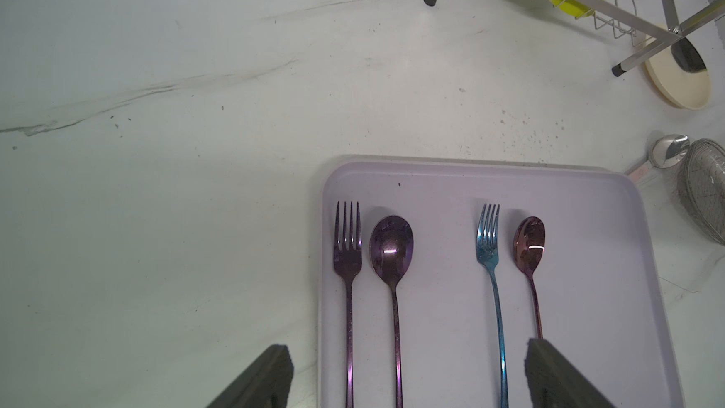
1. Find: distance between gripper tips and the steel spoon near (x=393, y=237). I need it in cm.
14 cm
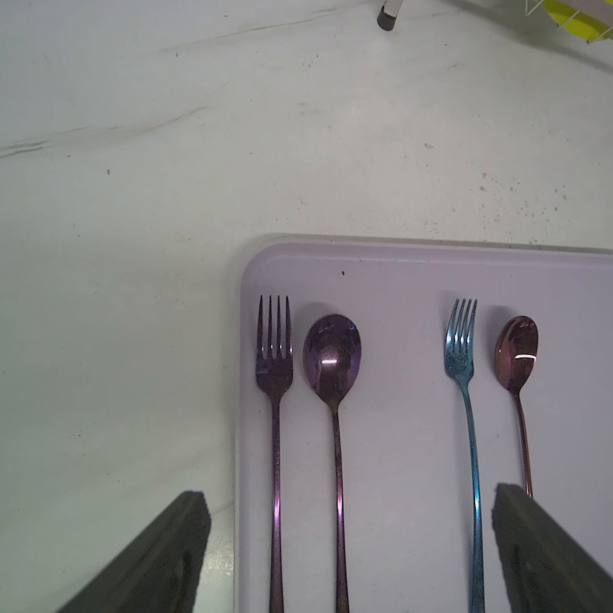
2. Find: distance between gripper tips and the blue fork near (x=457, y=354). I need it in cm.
19 cm
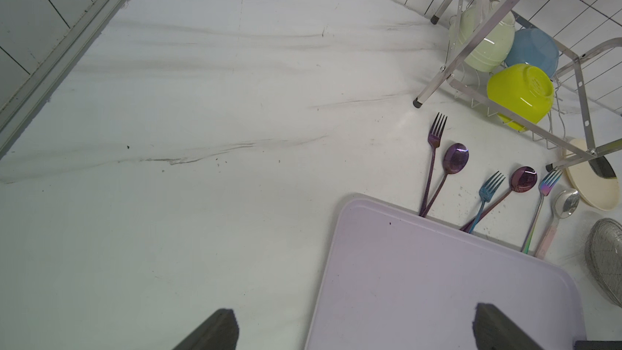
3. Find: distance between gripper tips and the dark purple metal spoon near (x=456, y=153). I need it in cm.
37 cm
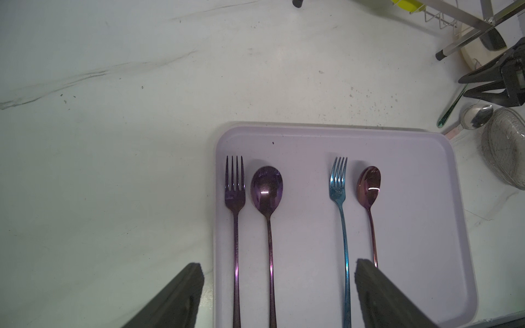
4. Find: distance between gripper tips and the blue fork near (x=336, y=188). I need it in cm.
18 cm
